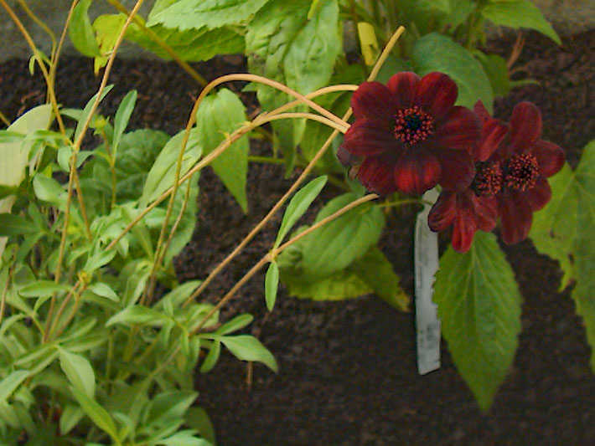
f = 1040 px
Edge to edge, how wide is the small green leaflet @ [478, 315] (centimetres)? Reply in plain English. Answer: Just about 3.7 cm.
Give me the range from the camera to the flower cluster. Measure in centimetres. Reply in plain English. Answer: The camera is 33.2 cm from the flower cluster.
Which is bigger in real life, the chocolate cosmos flower @ [476, 194] or the small green leaflet @ [478, 315]? Reply in plain English. Answer: The small green leaflet is larger.
